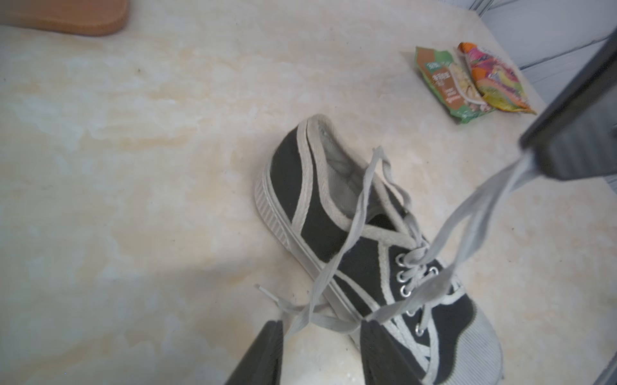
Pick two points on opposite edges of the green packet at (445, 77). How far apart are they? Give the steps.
Actual size ≈ 14.6 cm
Endpoints: (421, 47), (477, 117)
Size in the image = √((477 − 421)² + (117 − 47)²) = 90 px
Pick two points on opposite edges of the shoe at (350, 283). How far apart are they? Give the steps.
Actual size ≈ 10.5 cm
Endpoints: (296, 318), (424, 237)
Size in the image = √((424 − 296)² + (318 − 237)²) = 151 px
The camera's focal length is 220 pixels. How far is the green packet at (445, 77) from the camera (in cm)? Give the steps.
Distance = focal length × actual size / size in the image = 220 × 14.6 / 90 = 35.7 cm
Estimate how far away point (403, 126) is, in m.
0.296
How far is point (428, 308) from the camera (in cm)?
15.6
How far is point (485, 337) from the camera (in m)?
0.168
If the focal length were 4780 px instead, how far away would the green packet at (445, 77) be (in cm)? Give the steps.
Distance = focal length × actual size / size in the image = 4780 × 14.6 / 90 = 775.4 cm
